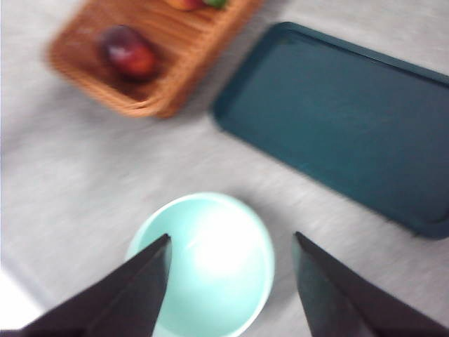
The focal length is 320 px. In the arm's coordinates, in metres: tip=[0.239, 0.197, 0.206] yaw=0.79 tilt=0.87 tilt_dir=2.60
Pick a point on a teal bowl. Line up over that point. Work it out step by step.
Teal bowl: at (222, 268)
Going straight down, the gripper lands at: (284, 290)
Offset right in the picture ≈ -0.057 m
Offset up in the picture ≈ 0.019 m
Picture right, in the arm's axes = (cos(yaw), sin(yaw)) = (cos(0.79), sin(0.79)) = (0.704, 0.710)
Picture up, in the arm's axes = (-sin(yaw), cos(yaw)) = (-0.710, 0.704)
Move = offset right * picture right + offset up * picture up = -0.057 * (0.704, 0.710) + 0.019 * (-0.710, 0.704) = (-0.054, -0.027) m
Goal = tip + move = (0.239, 0.197) + (-0.054, -0.027) = (0.185, 0.170) m
Distance to move = sqrt((-0.054)^2 + (-0.027)^2) = 0.060 m
Lined up already (within 0.02 m)? 0.060 >= 0.02, so no
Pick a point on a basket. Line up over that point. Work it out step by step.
Basket: at (187, 40)
Going straight down, the gripper lands at: (284, 290)
Offset right in the picture ≈ -0.099 m
Offset up in the picture ≈ 0.297 m
Picture right, in the arm's axes = (cos(yaw), sin(yaw)) = (cos(0.79), sin(0.79)) = (0.704, 0.710)
Picture up, in the arm's axes = (-sin(yaw), cos(yaw)) = (-0.710, 0.704)
Move = offset right * picture right + offset up * picture up = -0.099 * (0.704, 0.710) + 0.297 * (-0.710, 0.704) = (-0.281, 0.139) m
Goal = tip + move = (0.239, 0.197) + (-0.281, 0.139) = (-0.042, 0.336) m
Distance to move = sqrt((-0.281)^2 + 0.139^2) = 0.313 m
Lined up already (within 0.02 m)? 0.313 >= 0.02, so no
